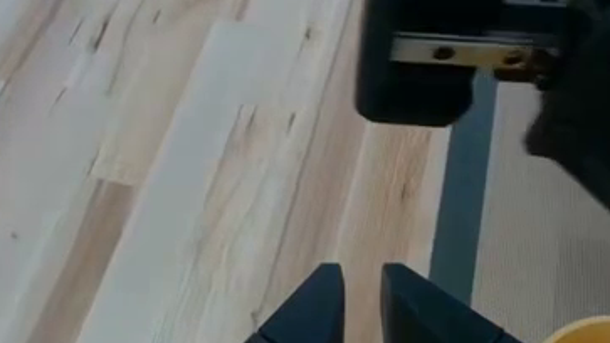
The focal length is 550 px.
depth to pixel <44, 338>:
12.5 inches.
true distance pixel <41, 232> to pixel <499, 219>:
11.5 inches.
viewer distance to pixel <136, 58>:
16.3 inches.
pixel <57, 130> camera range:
15.2 inches.
